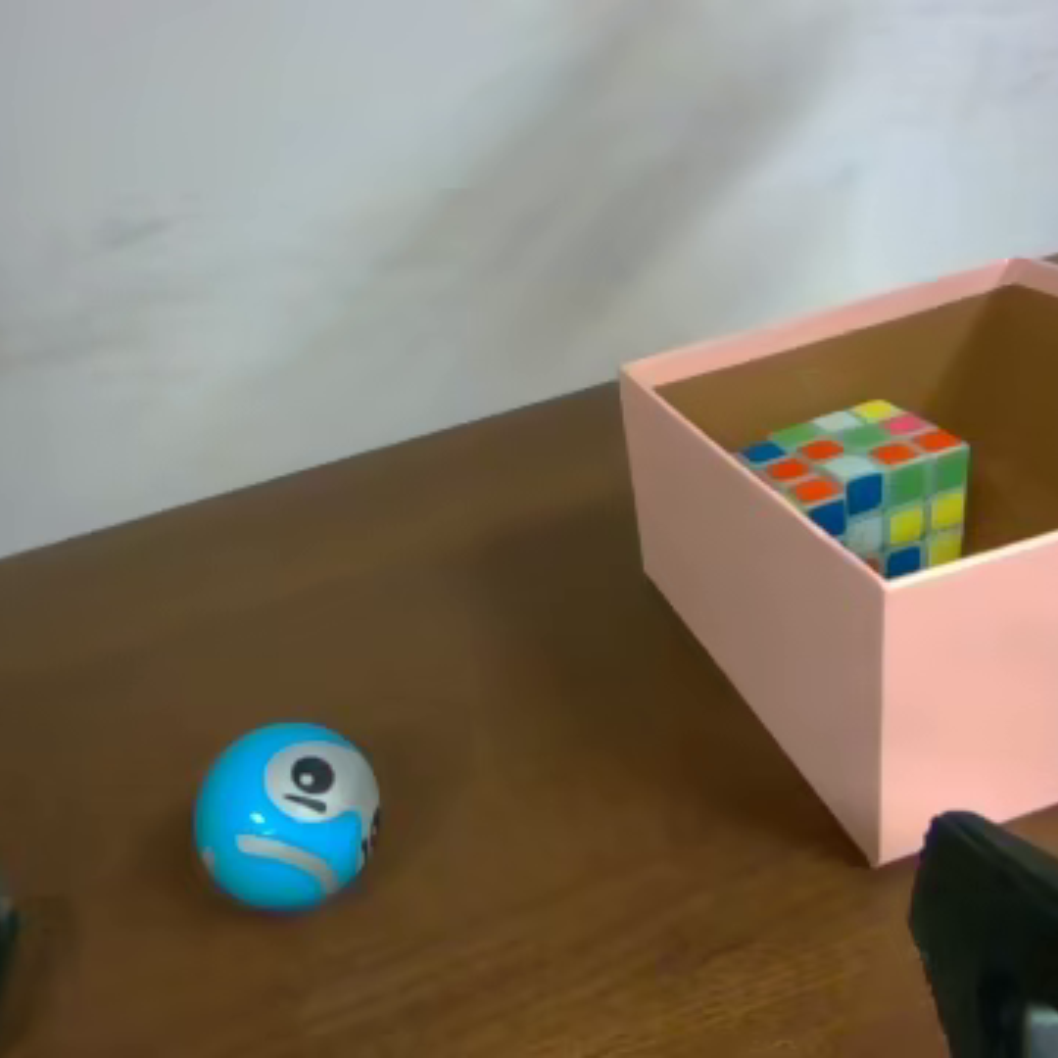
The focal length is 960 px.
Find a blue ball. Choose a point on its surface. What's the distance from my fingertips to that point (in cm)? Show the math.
Where the fingertips would meet: at (460, 869), depth ≈ 9.5 cm
Blue ball: at (286, 812), depth ≈ 28.4 cm
Forward = object depth - fingertip depth = 28.4 - 9.5 = 18.9 cm
Right of the fingertips ≈ -5.4 cm
Down from the fingertips ≈ 5.0 cm
Total distance = sqrt(forward^2 + right^2 + down^2) = sqrt(18.9^2 + (-5.4)^2 + 5.0^2) = 20.3 cm
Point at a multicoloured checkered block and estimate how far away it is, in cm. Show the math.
Pixel: (868, 468)
Opposite edges: (812, 422), (963, 539)
Apparent span = sqrt((963 - 812)^2 + (539 - 422)^2) = 191 px
True span ≈ 7.6 cm
Depth = focal length * true span / apparent span = 960 * 7.6 / 191 = 38.2 cm
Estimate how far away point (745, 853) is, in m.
0.298
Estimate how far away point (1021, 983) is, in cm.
7.9
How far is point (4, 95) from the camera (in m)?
0.493
